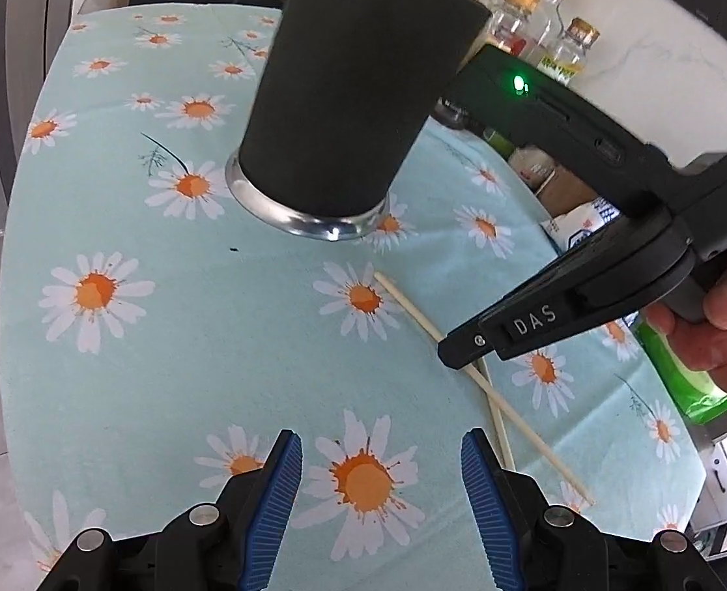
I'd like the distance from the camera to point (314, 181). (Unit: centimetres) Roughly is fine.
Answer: 23 centimetres
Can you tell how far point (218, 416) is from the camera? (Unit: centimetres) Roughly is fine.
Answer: 16 centimetres
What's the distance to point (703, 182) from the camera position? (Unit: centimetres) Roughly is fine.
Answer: 8 centimetres
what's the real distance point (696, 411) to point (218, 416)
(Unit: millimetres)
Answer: 428 millimetres
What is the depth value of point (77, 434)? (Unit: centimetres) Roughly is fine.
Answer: 13 centimetres
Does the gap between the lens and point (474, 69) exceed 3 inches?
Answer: Yes
